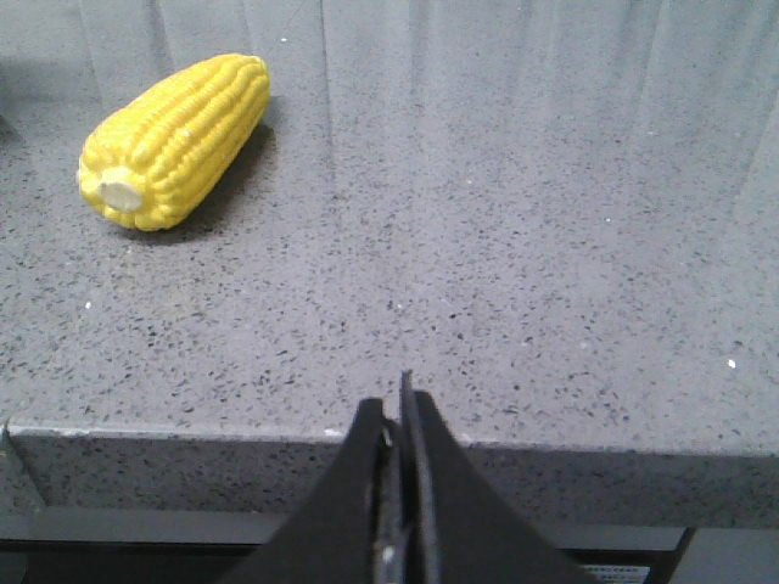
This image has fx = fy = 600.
axial distance tip to the corn at [155, 157]:
0.148 m
lateral correction for the corn at [155, 157]:
Left
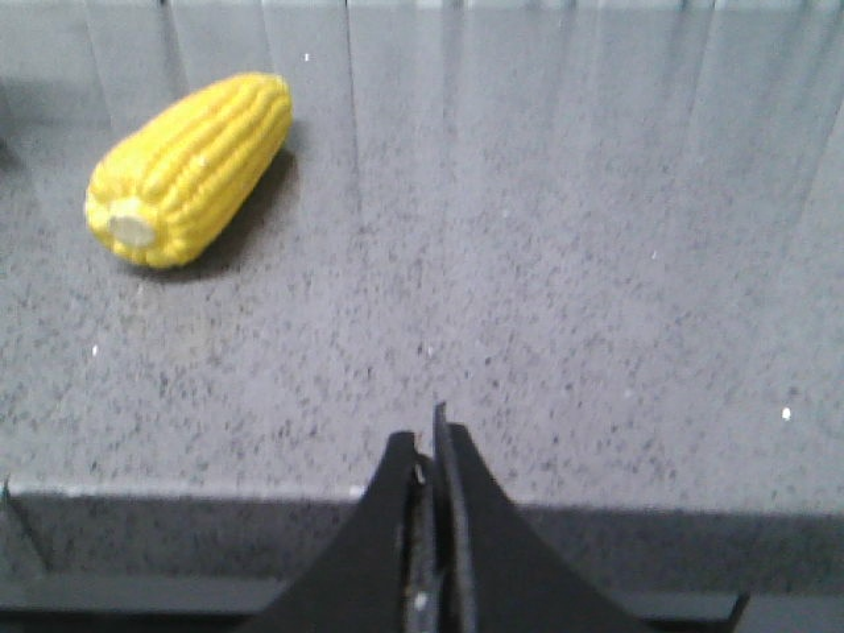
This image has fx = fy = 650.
axial distance tip to the corn at [172, 183]:
0.151 m
lateral correction for the corn at [172, 183]:
Left
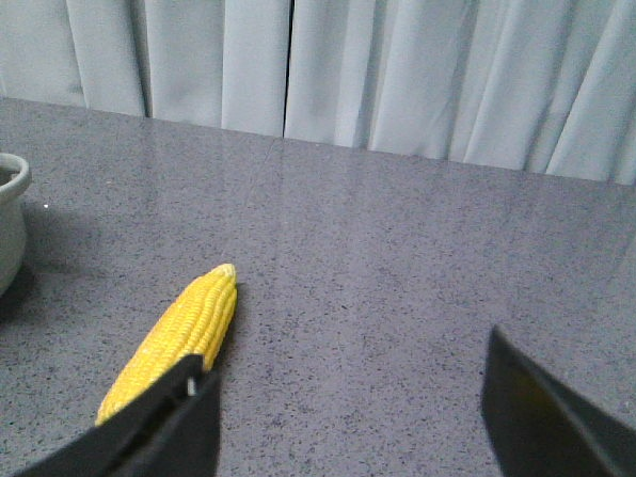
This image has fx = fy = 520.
axial distance tip to the corn at [193, 326]:
0.223 m
lateral correction for the corn at [193, 326]:
Left
